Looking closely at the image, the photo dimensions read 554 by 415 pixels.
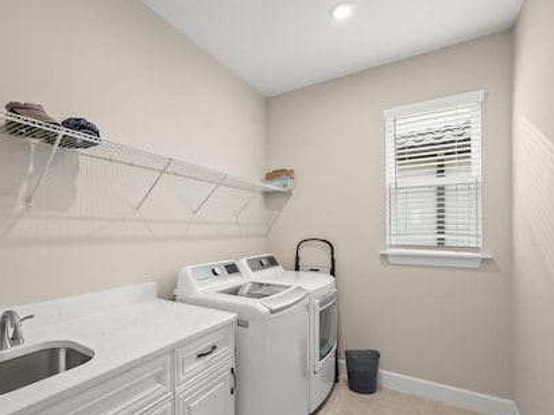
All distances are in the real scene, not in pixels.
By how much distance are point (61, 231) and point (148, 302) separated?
645 mm

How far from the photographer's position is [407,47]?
2.76 m

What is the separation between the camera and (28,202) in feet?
4.15

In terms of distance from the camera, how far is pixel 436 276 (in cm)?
267

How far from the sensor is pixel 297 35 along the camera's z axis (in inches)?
96.6

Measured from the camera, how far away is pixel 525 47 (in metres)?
2.31

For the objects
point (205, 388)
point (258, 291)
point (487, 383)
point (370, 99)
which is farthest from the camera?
point (370, 99)

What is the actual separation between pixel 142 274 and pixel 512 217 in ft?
8.14

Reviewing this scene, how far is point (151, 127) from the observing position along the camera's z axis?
76.9 inches

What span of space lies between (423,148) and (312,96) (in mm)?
1072

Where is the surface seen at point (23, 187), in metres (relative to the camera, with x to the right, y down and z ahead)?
(-1.12, -0.09, 1.26)

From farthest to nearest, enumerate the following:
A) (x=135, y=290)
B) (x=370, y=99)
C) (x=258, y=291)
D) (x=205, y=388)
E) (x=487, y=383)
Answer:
(x=370, y=99), (x=487, y=383), (x=258, y=291), (x=135, y=290), (x=205, y=388)

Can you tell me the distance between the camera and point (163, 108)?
208 centimetres

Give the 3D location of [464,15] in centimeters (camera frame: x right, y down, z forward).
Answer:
(114, -120, 245)

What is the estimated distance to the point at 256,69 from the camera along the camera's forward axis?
9.41 ft

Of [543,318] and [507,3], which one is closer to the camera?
[543,318]

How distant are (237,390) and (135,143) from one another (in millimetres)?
1504

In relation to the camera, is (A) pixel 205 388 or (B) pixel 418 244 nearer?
(A) pixel 205 388

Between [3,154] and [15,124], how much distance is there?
5.7 inches

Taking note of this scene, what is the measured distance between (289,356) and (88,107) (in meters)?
1.73

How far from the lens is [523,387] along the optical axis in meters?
2.18

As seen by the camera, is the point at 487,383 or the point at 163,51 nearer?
the point at 163,51

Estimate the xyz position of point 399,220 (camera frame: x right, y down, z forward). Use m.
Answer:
(0.93, 0.12, 2.81)
